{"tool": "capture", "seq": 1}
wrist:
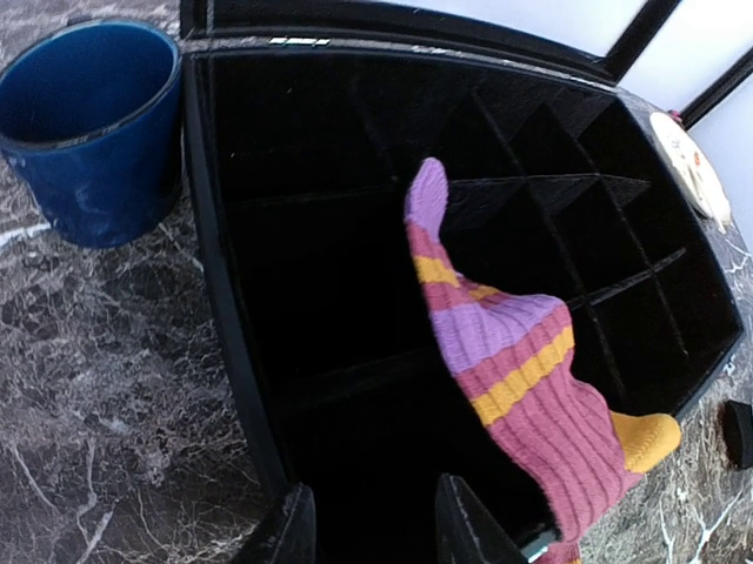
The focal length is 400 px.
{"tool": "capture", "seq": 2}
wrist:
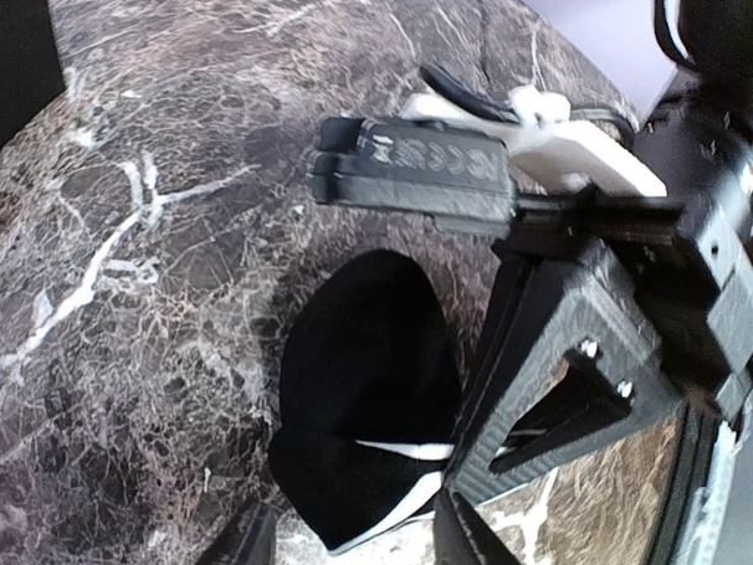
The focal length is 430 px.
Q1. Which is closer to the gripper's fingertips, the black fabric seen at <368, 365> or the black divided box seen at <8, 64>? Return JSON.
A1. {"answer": "black fabric"}

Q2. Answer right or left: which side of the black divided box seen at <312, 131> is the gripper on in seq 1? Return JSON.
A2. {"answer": "right"}

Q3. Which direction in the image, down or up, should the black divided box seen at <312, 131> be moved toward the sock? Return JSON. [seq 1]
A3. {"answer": "down"}

